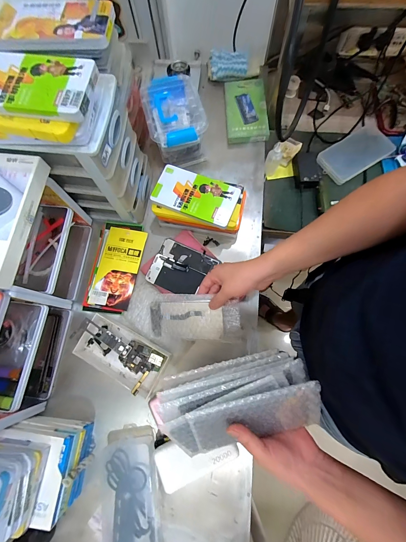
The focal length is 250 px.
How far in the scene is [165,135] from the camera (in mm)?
540

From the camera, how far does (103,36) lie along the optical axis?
391mm

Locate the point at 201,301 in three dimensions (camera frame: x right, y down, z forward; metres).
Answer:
(-0.003, 0.055, 0.473)

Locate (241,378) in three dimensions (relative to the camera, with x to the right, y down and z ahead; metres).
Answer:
(0.051, 0.141, 0.337)

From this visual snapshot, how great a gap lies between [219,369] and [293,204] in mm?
472

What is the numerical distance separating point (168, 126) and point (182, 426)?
1.864ft

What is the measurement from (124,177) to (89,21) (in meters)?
0.243

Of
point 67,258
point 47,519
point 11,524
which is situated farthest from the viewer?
point 67,258

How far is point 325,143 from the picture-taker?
67.0cm

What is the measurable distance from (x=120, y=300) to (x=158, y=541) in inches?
16.76

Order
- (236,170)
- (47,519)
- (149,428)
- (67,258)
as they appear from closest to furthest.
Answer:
(47,519), (149,428), (67,258), (236,170)

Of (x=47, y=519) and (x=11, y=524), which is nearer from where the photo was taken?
(x=11, y=524)

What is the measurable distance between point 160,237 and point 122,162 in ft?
0.622

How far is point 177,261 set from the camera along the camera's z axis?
0.561m

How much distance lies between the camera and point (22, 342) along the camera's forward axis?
1.465 feet

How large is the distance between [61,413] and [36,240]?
353mm

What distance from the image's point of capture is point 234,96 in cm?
66.4

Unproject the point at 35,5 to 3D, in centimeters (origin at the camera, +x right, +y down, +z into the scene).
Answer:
(-28.8, -45.8, 41.4)

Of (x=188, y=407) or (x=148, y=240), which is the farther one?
(x=148, y=240)

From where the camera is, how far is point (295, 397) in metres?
0.327

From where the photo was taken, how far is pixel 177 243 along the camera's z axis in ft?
1.874

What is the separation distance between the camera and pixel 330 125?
2.251ft
